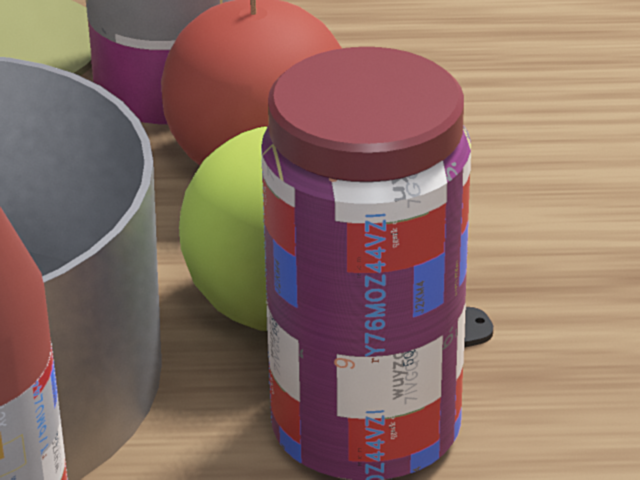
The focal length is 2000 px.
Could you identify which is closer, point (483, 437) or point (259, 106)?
point (483, 437)

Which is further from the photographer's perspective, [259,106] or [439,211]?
[259,106]

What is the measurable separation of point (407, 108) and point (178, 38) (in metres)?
0.230

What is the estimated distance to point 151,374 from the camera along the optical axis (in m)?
0.756

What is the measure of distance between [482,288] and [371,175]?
18.7 centimetres

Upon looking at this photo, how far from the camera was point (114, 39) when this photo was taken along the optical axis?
90.7 centimetres

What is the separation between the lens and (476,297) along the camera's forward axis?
81.5 centimetres

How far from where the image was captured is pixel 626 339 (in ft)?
2.598

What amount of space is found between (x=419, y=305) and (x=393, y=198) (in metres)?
0.047

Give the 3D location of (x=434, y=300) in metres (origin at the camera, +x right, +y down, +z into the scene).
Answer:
(0.039, 0.021, 0.682)

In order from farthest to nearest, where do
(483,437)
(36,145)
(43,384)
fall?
(36,145) > (483,437) > (43,384)

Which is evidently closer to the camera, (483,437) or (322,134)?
(322,134)

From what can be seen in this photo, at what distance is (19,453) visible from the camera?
0.602 metres

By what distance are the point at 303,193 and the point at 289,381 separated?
0.281 feet

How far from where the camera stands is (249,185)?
2.477ft

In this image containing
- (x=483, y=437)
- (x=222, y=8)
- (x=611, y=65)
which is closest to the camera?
(x=483, y=437)

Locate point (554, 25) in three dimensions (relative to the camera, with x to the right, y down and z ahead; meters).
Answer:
(0.117, -0.107, 0.994)

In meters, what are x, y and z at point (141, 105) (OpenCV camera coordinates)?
(-0.082, -0.062, 0.921)

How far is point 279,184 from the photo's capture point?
2.172ft

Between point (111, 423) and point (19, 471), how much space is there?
127 millimetres

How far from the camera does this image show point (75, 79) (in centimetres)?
77.6

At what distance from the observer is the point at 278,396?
722mm

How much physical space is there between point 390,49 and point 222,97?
0.533 feet
